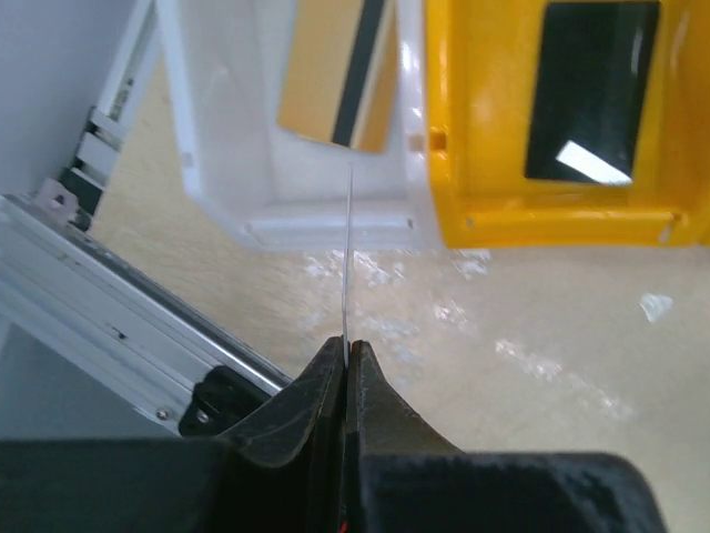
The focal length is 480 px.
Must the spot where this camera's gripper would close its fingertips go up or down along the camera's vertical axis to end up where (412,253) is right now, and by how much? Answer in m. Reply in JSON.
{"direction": "up", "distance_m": 0.033}

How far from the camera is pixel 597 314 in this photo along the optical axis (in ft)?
0.91

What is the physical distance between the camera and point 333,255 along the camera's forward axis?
0.31 metres

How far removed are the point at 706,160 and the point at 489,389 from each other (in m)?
0.18

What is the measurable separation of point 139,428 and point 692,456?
39.0cm

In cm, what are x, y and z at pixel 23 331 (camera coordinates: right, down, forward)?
(-25.9, 5.1, 38.1)

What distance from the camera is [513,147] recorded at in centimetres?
25.5

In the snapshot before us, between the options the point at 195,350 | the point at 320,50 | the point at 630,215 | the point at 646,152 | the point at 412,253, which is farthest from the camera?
the point at 195,350

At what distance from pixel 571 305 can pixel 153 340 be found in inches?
11.36

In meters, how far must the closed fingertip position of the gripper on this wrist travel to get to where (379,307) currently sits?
0.16

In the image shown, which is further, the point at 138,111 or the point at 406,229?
the point at 138,111

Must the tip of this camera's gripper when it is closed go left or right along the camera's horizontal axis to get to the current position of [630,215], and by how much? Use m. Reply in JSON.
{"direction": "right", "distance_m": 0.127}

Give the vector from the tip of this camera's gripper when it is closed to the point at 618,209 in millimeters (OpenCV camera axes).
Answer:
(123, -52, 65)

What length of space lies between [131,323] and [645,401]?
0.35 metres

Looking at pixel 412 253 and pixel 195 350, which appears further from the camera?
pixel 195 350

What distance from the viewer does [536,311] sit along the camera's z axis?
28.5cm

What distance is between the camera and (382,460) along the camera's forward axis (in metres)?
0.03

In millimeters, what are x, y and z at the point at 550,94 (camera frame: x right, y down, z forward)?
(102, -89, 242)

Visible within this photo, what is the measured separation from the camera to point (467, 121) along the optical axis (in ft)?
0.84

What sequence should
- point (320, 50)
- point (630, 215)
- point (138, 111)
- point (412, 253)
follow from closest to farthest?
1. point (630, 215)
2. point (320, 50)
3. point (412, 253)
4. point (138, 111)

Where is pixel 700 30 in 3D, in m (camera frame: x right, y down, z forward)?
(0.144, -0.099, 0.192)

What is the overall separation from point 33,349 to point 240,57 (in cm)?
28.8

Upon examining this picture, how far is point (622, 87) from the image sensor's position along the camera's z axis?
0.763 feet

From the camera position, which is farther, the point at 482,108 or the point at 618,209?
the point at 482,108

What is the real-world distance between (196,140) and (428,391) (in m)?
0.21

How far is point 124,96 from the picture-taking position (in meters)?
0.34

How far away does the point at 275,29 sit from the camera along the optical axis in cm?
27.8
